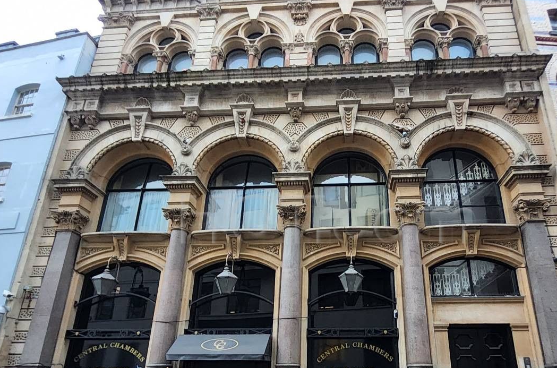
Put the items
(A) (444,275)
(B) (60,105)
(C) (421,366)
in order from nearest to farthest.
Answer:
(C) (421,366)
(A) (444,275)
(B) (60,105)

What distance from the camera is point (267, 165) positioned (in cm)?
1433

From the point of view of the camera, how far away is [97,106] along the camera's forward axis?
50.9 feet

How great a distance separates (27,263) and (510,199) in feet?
53.0

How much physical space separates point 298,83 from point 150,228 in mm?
7505

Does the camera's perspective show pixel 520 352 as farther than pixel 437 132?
No

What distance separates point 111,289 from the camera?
1168 cm

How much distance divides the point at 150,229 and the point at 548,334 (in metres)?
13.2

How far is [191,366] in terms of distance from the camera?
454 inches

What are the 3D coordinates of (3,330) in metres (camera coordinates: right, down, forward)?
(-8.20, 4.49, 11.95)

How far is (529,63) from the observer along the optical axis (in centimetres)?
1270

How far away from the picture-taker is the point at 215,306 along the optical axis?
1209cm

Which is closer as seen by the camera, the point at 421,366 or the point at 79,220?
the point at 421,366

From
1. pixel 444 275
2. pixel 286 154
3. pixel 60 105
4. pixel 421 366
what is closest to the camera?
pixel 421 366

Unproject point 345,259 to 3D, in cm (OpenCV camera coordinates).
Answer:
(223, 249, 1176)

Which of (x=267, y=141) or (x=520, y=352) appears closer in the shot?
(x=520, y=352)

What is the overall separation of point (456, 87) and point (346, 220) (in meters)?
6.28

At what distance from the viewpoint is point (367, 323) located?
10.8m

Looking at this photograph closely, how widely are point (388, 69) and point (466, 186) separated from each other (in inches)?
200

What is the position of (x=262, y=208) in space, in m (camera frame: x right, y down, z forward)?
(-0.52, 0.92, 13.49)

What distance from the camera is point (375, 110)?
13.5 meters

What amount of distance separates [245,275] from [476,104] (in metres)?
10.2

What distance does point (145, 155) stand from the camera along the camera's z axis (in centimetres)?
1528
